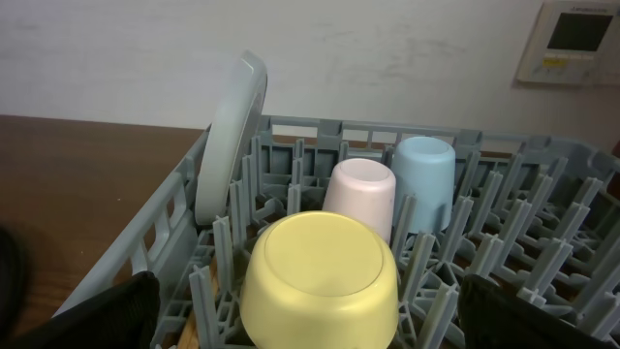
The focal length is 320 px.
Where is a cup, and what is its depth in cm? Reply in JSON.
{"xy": [362, 182], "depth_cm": 26.9}
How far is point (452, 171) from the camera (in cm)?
31.3
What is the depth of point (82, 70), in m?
0.589
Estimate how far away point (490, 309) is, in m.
0.078
